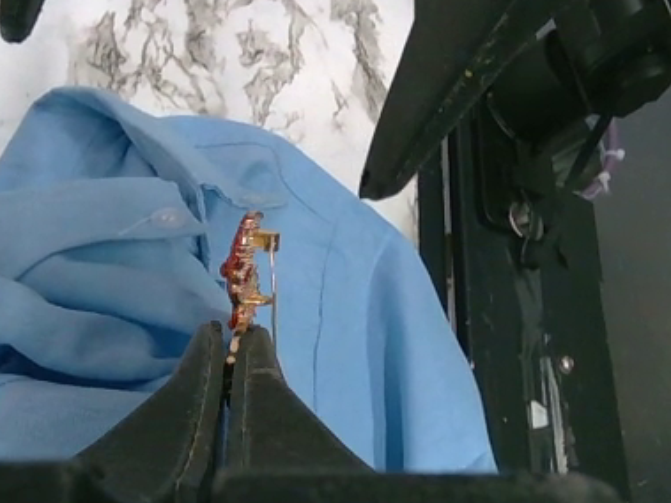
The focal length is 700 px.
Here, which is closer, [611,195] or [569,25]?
[569,25]

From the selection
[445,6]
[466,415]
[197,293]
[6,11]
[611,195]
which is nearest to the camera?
[6,11]

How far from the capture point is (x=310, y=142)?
0.411 m

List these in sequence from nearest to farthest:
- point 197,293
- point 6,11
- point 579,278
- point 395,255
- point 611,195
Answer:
point 6,11
point 197,293
point 395,255
point 579,278
point 611,195

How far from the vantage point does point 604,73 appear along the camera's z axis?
0.420 metres

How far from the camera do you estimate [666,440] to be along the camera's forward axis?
0.487m

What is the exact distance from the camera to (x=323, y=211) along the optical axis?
383 mm

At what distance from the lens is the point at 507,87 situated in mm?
487

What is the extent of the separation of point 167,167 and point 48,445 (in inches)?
6.02

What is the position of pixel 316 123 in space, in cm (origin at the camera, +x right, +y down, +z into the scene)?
(-1.2, -7.7, 41.8)

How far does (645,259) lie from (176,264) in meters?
0.441

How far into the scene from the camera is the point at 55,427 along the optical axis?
0.150m

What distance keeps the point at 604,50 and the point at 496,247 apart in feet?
0.438

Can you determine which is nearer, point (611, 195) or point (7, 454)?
point (7, 454)

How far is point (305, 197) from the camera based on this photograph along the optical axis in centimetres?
37.9

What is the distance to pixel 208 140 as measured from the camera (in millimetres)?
347

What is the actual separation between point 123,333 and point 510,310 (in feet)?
1.037

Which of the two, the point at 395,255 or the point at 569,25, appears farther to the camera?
the point at 569,25

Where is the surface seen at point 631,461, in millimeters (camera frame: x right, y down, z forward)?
(187, 134, 460)

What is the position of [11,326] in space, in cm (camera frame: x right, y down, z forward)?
(-8.2, 1.9, 16.8)

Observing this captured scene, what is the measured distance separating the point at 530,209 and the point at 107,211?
0.336 meters

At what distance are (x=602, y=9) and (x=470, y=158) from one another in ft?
0.396

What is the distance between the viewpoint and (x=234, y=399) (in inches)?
3.94
